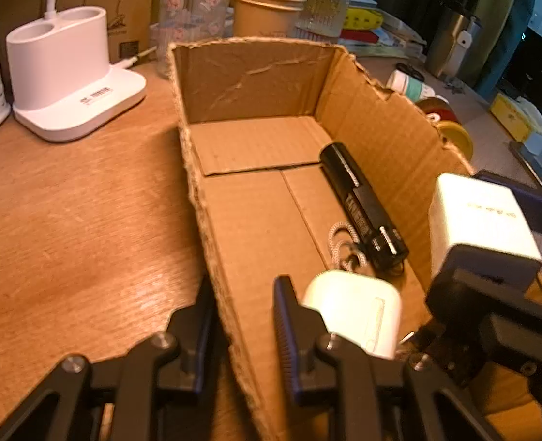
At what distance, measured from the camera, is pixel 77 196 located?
0.464 ft

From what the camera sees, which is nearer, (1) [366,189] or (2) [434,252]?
(2) [434,252]

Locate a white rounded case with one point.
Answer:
(352, 315)

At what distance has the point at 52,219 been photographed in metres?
0.13

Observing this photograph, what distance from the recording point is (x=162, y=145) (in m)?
0.18

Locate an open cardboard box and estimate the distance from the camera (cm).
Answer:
(255, 92), 20.0 cm

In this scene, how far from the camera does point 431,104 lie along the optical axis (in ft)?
0.76

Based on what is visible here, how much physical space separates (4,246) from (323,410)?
178 mm

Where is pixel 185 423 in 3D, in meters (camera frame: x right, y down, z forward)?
(-0.032, 0.081, 0.094)

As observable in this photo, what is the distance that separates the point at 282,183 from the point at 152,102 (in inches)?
4.99

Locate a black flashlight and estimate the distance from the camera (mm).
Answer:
(361, 209), 167 mm

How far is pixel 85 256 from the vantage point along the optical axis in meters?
0.12

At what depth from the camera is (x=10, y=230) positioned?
0.379ft

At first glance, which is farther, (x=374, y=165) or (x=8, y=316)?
(x=374, y=165)

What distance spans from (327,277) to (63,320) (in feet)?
0.39

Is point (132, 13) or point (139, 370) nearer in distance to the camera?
point (139, 370)

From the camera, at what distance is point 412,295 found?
15.3 centimetres

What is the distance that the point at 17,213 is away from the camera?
0.12 m

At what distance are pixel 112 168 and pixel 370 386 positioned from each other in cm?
17.2

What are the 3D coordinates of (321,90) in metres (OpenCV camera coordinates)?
(0.042, -0.102, 0.218)
